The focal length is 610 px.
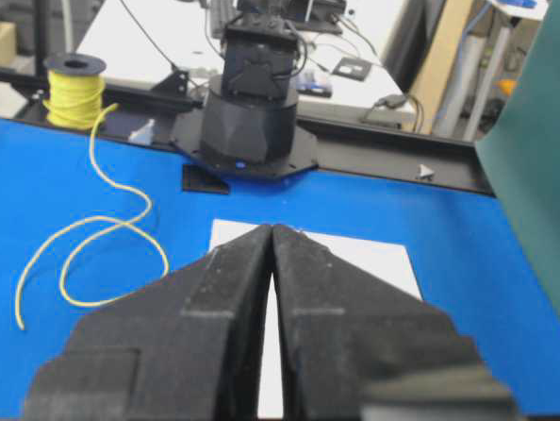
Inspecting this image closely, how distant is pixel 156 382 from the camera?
68mm

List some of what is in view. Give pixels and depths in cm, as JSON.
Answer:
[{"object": "yellow spool", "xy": [76, 89], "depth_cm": 78.4}]

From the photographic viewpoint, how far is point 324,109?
1.095 m

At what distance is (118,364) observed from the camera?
0.230 feet

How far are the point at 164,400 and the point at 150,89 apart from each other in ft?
3.290

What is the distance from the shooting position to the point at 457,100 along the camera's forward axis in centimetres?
261.3

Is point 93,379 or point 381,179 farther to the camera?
point 381,179

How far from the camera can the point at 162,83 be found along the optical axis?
93.8 cm

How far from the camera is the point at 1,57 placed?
282.0cm

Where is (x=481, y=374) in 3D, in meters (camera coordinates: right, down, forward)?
(0.023, 0.018, 0.069)

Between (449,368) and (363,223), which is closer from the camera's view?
(449,368)

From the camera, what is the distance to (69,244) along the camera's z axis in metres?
0.591

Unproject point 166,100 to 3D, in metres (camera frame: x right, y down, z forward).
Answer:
(-0.170, -0.165, 0.920)

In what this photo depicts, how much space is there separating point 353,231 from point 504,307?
0.181 m

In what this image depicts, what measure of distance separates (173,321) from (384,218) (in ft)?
2.229

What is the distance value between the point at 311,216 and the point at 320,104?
42.1 centimetres

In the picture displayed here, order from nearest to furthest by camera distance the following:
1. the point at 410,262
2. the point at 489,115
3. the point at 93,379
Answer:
the point at 93,379 → the point at 410,262 → the point at 489,115

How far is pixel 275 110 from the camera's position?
715mm
